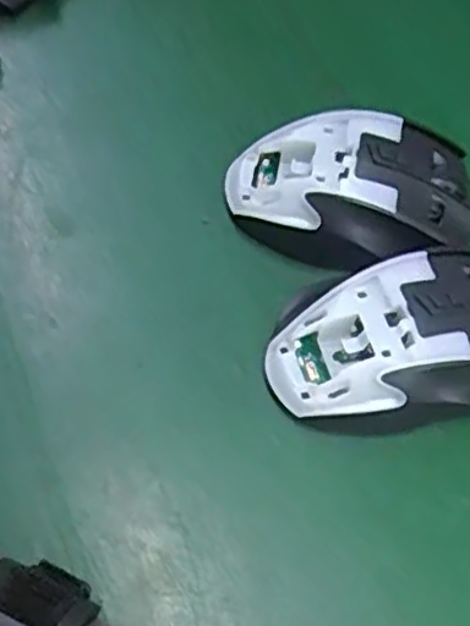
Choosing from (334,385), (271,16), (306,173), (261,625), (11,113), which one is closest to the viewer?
(261,625)

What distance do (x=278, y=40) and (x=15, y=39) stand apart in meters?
0.150

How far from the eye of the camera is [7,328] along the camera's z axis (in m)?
0.336

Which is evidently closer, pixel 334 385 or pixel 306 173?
pixel 334 385

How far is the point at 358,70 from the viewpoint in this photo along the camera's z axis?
45.9cm

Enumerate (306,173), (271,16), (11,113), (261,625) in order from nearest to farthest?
(261,625) → (306,173) → (11,113) → (271,16)

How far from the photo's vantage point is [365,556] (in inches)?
11.96

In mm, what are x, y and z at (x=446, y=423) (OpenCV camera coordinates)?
(91, 48, 333)

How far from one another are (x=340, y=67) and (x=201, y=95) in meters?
0.086

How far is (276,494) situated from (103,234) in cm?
15.3

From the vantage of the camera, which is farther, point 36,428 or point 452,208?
point 452,208

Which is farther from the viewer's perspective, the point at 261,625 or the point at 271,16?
the point at 271,16

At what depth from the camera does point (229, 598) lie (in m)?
0.293

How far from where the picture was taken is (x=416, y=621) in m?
0.294

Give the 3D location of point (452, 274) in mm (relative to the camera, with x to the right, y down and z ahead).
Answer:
(92, -16, 335)

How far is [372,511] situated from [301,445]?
0.040 meters

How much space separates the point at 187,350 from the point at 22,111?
0.539 ft

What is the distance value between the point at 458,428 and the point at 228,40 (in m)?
0.261

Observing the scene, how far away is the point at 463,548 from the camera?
308 mm

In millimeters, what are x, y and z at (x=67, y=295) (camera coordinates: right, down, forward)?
(-78, -8, 353)

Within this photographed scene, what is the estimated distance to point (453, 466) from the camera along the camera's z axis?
0.324m

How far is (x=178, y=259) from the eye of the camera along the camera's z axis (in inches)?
14.54

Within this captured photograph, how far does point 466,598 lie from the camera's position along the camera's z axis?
299mm
